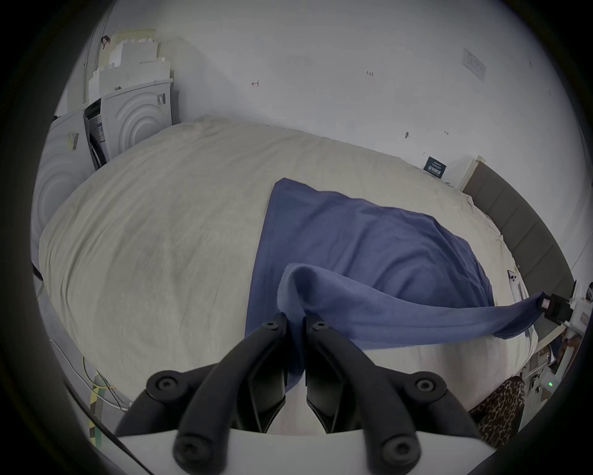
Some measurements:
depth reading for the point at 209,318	186 millimeters
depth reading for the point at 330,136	954 millimeters
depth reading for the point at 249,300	211 millimeters
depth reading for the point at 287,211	332 millimeters
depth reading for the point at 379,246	316 millimeters
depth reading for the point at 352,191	445 millimeters
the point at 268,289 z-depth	226 millimeters
